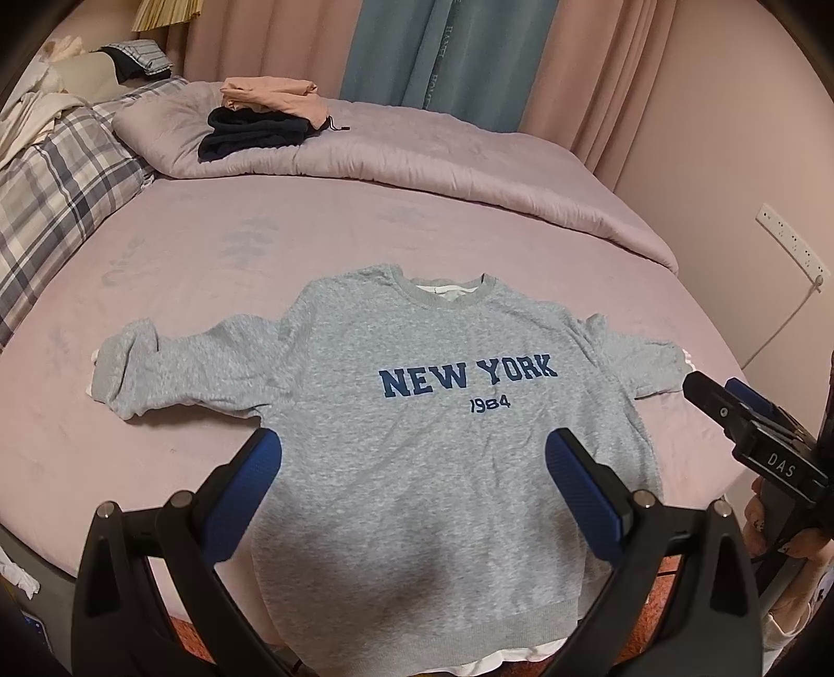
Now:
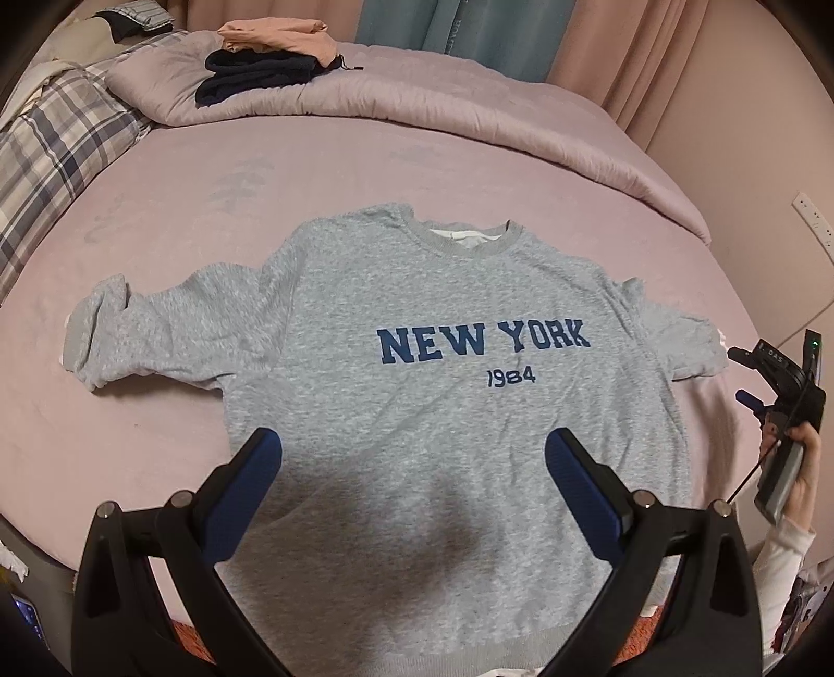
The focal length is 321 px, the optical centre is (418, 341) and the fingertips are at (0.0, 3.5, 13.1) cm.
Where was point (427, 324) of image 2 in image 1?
[419, 365]
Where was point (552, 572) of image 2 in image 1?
[538, 555]
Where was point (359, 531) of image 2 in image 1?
[377, 527]
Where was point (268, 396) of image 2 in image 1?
[296, 423]
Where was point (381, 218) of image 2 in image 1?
[376, 277]
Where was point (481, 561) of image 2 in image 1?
[477, 548]
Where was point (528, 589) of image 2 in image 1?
[519, 571]
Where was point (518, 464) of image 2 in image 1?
[501, 471]
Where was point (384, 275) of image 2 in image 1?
[381, 326]
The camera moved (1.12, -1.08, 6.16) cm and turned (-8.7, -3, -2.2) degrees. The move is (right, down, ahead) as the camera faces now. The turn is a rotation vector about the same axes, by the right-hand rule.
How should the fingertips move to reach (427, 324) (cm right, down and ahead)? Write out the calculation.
Match in image 1: (419, 365)
Lens distortion: too large to triangulate
Estimated depth ≈ 27.2 cm
Right of the camera = (x - centre x) * depth / focal length = (427 - 418) * 27.2 / 321 = 0.8 cm
Down from the camera = (y - centre y) * depth / focal length = (324 - 341) * 27.2 / 321 = -1.4 cm
From the fingertips = (right, down, depth) - fingertips = (0.8, -1.4, 27.2) - (0.0, 3.5, 13.1) = (0.8, -4.9, 14.1) cm
If I closed now, would that point be between the fingertips? no
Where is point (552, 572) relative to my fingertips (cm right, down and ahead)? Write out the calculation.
Match in image 1: (538, 555)
Lens distortion: too large to triangulate
Estimated depth ≈ 16.2 cm
Right of the camera ≈ 9.1 cm
Down from the camera ≈ 15.8 cm
From the fingertips = (right, down, depth) - fingertips = (9.1, 15.8, 16.2) - (0.0, 3.5, 13.1) = (9.1, 12.3, 3.1) cm
If I closed now, would that point be between the fingertips? no
